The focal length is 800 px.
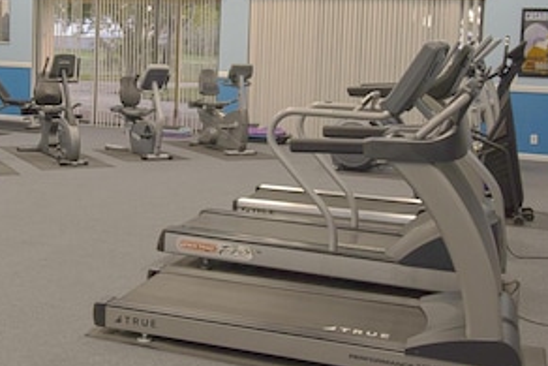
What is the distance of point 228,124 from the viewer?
10.4 metres

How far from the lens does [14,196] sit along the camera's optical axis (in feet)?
22.4

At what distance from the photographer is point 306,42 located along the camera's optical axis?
38.6ft

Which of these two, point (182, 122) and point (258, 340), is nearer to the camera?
point (258, 340)

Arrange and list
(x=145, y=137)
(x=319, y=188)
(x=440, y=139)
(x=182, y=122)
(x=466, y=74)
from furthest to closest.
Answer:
(x=182, y=122) > (x=145, y=137) > (x=319, y=188) > (x=466, y=74) > (x=440, y=139)

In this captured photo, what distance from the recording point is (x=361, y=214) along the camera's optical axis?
5622mm

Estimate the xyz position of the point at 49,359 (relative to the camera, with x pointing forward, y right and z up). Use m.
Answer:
(3.42, -0.96, -0.76)

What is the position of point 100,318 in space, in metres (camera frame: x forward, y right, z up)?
(3.70, -0.81, -0.62)

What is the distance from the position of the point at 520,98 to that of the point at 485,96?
5031 mm

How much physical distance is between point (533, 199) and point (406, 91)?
16.1ft

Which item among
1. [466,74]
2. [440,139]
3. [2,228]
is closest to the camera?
[440,139]

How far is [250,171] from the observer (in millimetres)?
9005

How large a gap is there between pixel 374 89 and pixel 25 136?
6713 millimetres

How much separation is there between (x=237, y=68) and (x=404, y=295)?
20.8 ft

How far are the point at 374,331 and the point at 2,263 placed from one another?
95.0 inches

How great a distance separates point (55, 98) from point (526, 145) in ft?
20.9

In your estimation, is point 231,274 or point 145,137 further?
point 145,137

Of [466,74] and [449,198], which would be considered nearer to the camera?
[449,198]

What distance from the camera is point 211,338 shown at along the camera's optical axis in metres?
3.57

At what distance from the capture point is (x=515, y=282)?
16.1ft

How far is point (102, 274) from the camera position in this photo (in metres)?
4.69

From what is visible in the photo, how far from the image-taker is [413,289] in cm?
440

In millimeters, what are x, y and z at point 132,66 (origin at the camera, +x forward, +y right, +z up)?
(12596, -2283, 1873)
